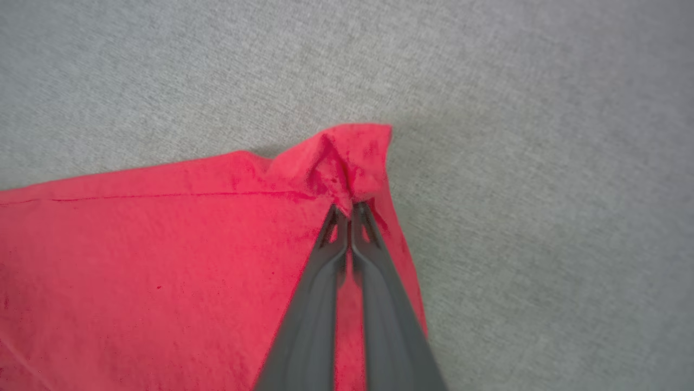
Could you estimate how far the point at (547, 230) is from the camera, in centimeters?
About 13.1cm.
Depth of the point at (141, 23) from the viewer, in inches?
5.5in.
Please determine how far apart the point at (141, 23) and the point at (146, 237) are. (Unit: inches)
4.6in
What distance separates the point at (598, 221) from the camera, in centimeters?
The point at (598, 221) sits about 13.0cm away.
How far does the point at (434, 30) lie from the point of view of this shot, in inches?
5.2in from the camera.
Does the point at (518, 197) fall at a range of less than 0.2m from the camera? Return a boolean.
True
